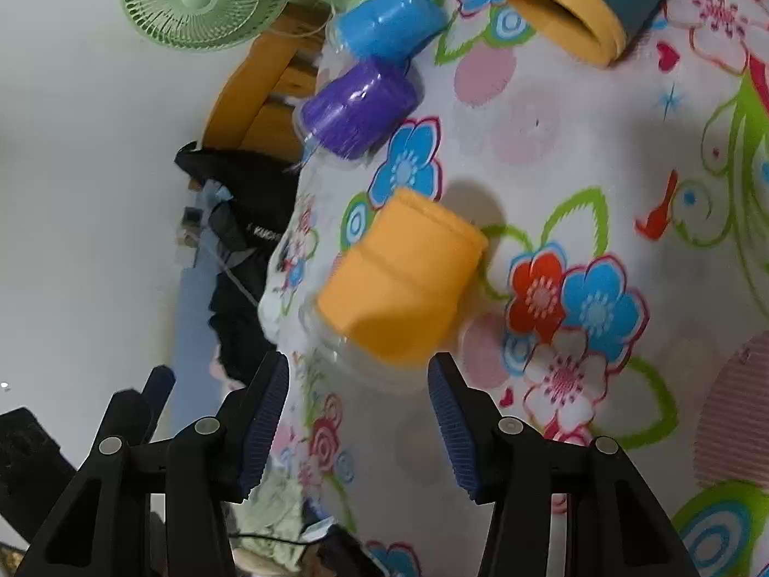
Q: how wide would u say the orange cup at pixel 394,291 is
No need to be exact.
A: It measures about 56 mm.
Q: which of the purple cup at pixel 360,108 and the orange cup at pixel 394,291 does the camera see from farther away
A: The farther one is the purple cup.
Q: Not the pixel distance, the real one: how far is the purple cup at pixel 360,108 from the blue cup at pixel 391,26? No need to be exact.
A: Around 75 mm, point to point.
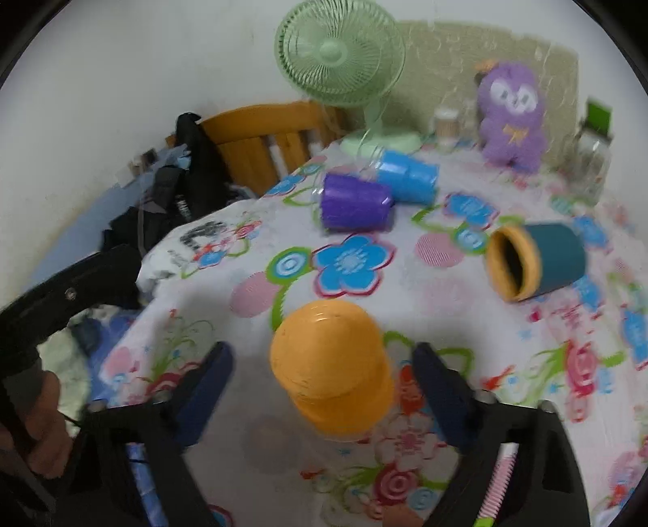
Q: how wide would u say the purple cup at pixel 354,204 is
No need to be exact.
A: It measures about 72 mm.
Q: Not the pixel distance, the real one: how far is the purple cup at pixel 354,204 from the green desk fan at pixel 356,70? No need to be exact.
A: Around 239 mm, point to point.
